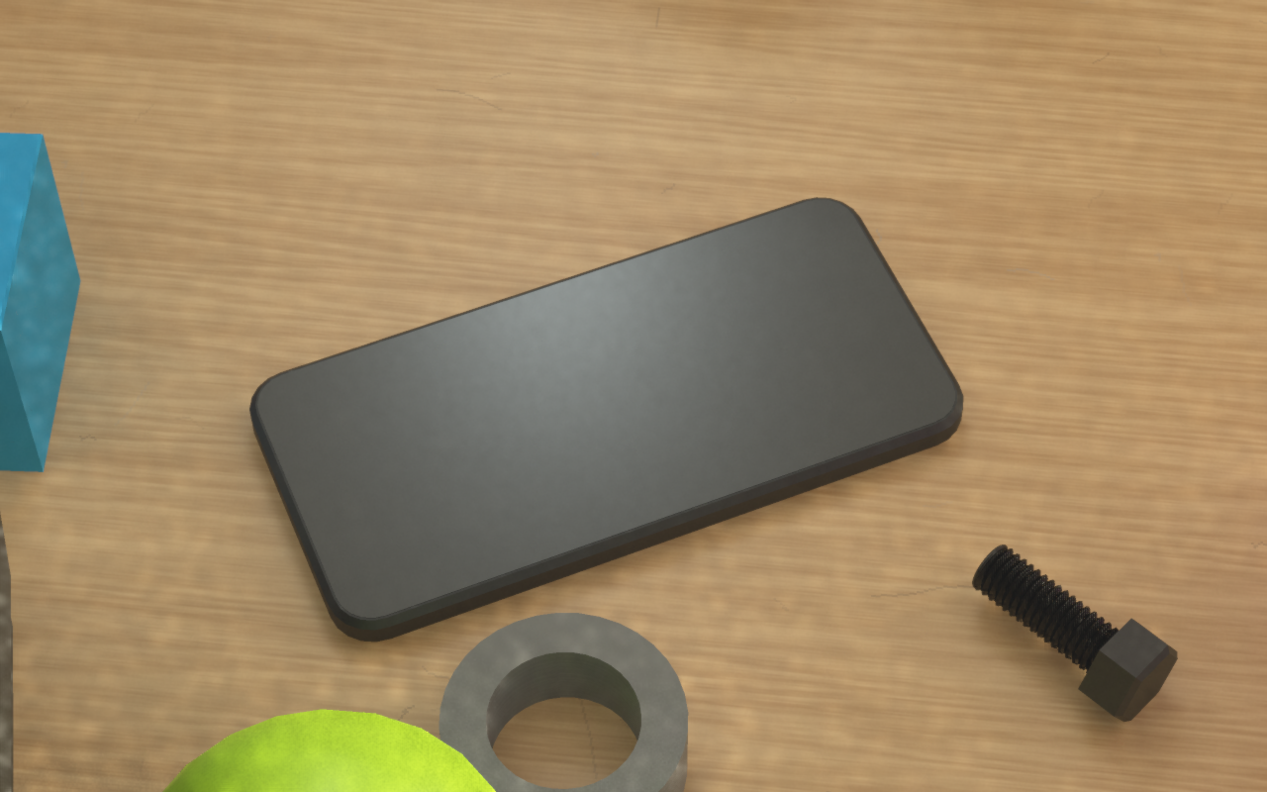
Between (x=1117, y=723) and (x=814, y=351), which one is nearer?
(x=1117, y=723)

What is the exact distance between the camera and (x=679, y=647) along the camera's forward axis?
0.639 m

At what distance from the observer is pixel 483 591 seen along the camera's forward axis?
0.639 metres

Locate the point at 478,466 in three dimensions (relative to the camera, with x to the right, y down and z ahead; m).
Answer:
(-0.034, 0.016, 0.656)

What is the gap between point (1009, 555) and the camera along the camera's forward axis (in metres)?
0.636

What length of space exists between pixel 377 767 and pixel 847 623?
0.137 meters

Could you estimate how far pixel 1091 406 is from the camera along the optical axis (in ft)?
2.215

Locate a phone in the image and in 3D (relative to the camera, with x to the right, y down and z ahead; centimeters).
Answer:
[600, 416], at (-0.7, 0.5, 66.4)

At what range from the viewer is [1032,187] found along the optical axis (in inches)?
28.05

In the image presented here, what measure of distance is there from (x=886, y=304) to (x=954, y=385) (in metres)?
0.027

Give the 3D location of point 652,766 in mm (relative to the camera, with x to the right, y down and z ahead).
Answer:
(4, 75, 601)

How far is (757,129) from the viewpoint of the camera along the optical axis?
72.4 cm

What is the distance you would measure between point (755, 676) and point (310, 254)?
15.5 centimetres

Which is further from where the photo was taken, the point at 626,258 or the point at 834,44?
the point at 834,44

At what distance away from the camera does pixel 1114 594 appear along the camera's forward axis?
2.119 feet

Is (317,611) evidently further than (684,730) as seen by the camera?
Yes

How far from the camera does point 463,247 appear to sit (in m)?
0.703

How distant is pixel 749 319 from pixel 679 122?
6.9 centimetres
